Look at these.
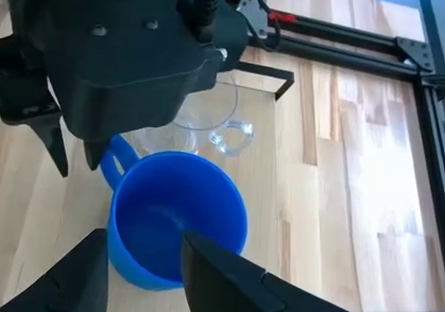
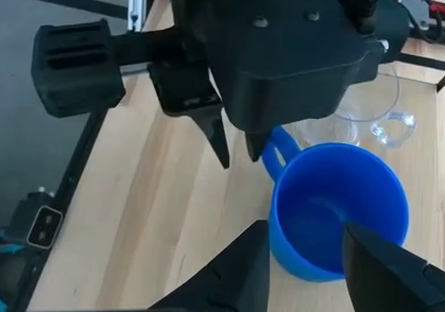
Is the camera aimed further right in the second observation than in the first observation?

no

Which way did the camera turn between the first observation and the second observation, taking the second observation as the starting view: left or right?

right

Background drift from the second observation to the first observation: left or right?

left

